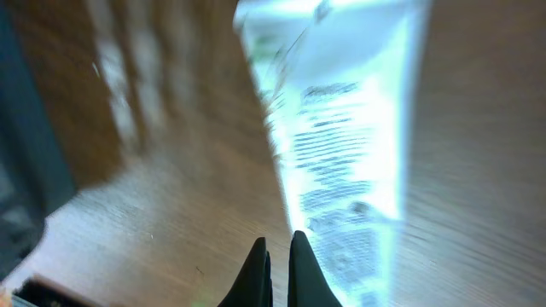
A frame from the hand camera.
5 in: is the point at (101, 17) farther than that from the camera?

Yes.

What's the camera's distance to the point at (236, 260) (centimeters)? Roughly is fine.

23

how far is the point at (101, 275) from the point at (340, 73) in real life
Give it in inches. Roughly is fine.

13

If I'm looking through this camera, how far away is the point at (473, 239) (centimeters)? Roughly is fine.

17

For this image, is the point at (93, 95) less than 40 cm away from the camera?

Yes.

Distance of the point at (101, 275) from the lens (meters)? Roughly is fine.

0.30

